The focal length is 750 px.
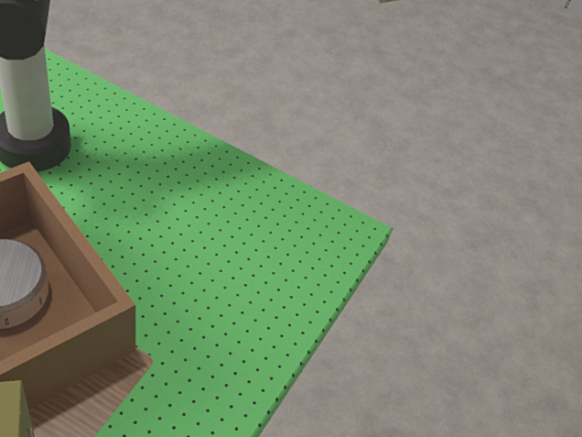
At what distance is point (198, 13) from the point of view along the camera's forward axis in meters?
2.68

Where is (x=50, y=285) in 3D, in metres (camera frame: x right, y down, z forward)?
(-0.233, 0.065, 0.716)

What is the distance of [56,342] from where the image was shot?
1.958 ft

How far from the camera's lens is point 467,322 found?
6.398 ft

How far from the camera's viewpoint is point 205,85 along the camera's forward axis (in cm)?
241.8

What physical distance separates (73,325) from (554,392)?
1524mm

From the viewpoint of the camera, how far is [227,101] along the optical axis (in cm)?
238.3

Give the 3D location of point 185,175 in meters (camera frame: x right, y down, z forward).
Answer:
(-0.120, -0.049, 0.845)

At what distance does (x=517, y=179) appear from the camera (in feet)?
7.70

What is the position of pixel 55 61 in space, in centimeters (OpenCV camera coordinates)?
(-30.1, -20.0, 94.1)

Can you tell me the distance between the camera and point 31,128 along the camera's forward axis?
0.78 metres

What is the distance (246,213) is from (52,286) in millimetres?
223

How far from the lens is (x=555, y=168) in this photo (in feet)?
7.90

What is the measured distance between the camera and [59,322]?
691mm
